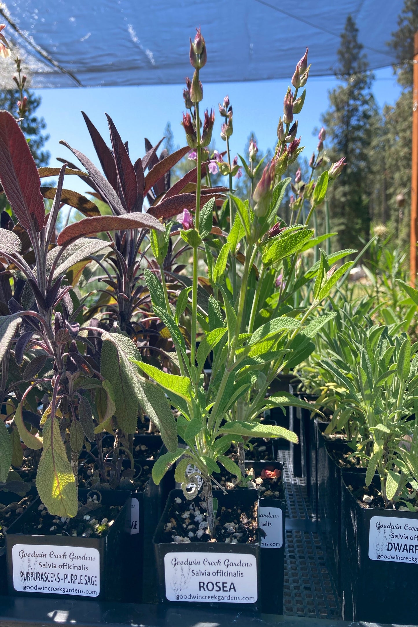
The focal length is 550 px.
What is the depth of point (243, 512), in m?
0.42
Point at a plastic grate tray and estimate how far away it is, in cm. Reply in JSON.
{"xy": [304, 555], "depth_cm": 48.3}
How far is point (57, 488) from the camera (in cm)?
36.0
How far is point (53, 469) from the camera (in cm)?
36.7
